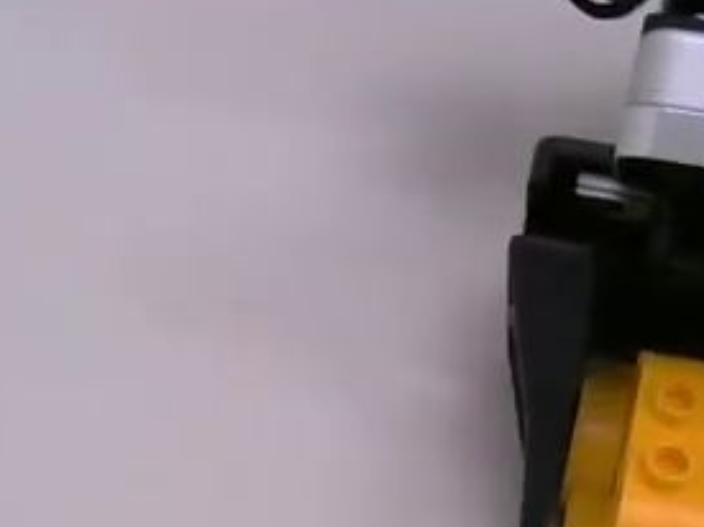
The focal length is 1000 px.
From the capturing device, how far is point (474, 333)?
299 mm

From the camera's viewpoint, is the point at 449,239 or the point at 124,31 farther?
the point at 124,31

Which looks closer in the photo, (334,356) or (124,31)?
(334,356)

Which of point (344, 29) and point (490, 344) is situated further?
point (344, 29)

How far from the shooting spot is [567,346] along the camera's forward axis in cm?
22.6

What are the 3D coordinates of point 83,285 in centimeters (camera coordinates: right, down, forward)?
(-8.5, 0.7, 32.1)

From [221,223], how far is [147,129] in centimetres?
5.9

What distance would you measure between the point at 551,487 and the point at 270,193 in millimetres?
161

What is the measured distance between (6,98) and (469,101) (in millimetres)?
175

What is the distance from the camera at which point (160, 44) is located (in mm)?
410

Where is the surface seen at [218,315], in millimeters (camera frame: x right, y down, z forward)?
(-41, 17, 308)

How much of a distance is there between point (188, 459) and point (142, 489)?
0.01 meters

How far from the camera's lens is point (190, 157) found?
36.2 cm

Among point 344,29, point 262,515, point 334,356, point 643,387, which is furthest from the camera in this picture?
point 344,29

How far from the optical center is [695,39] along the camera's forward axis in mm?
191

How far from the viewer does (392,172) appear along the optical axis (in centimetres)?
35.2

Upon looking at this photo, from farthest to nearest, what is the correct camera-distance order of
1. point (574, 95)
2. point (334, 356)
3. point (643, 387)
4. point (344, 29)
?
point (344, 29), point (574, 95), point (334, 356), point (643, 387)

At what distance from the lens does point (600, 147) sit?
249mm

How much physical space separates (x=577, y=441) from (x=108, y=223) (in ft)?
0.60

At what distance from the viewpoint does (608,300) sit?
0.790 feet

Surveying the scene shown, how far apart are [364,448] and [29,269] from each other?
0.425 feet

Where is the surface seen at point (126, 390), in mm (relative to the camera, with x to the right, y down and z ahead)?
(-65, 37, 290)

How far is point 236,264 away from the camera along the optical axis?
324mm
